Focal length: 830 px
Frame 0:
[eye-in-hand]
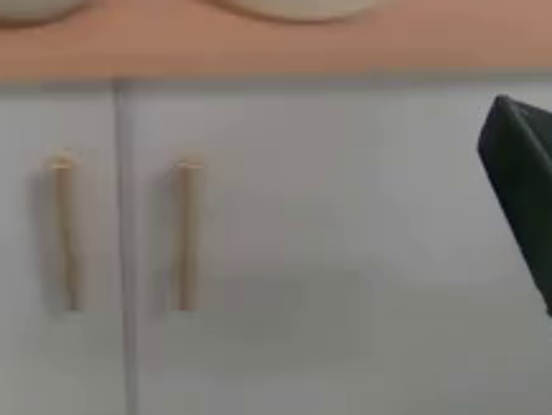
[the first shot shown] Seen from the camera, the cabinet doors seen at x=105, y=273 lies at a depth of 616 mm.
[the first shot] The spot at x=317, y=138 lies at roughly 544 mm from the camera.
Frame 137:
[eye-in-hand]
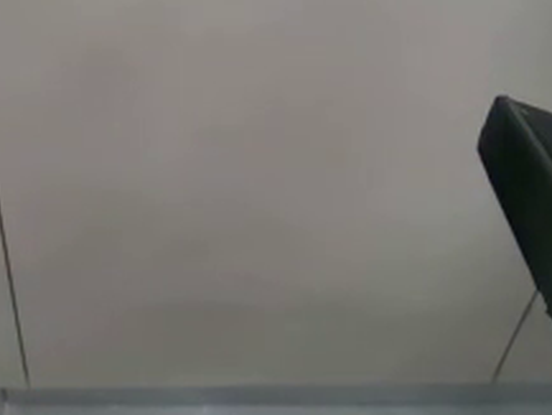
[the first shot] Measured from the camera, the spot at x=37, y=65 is 450 mm away.
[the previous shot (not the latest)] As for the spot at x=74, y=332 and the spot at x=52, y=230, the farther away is the spot at x=74, y=332.
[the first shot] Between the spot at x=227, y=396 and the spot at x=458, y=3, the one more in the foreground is the spot at x=458, y=3.
